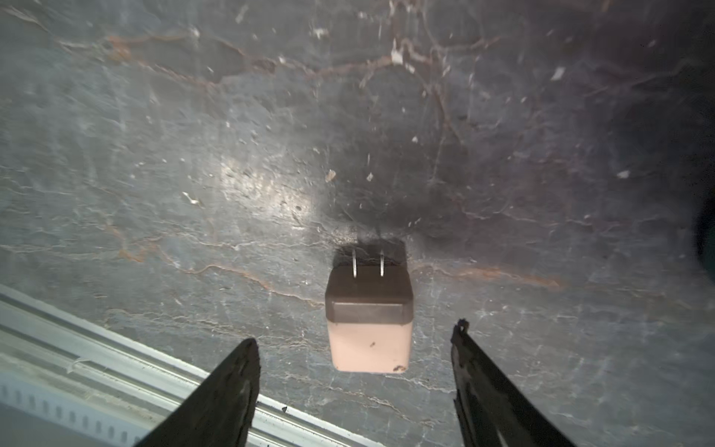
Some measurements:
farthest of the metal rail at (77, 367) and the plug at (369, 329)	the metal rail
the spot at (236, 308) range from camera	15.5 cm
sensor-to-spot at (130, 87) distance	11.6 cm
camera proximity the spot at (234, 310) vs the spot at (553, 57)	the spot at (553, 57)
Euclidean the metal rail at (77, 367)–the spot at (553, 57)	33.8 cm
